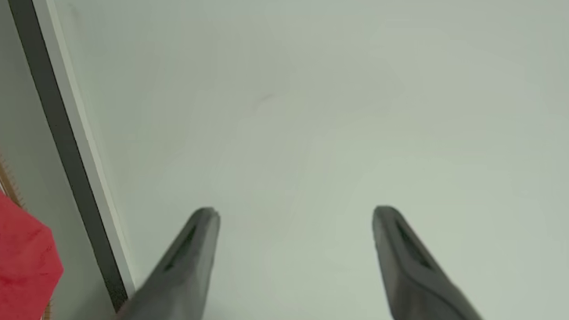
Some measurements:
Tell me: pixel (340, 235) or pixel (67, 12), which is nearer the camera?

Pixel (67, 12).

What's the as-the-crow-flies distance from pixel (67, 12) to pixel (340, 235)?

552mm.

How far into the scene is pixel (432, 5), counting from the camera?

499mm.

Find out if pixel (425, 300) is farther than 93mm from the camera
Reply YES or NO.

NO.

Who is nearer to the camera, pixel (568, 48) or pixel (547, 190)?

Pixel (568, 48).

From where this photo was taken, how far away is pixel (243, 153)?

626mm.

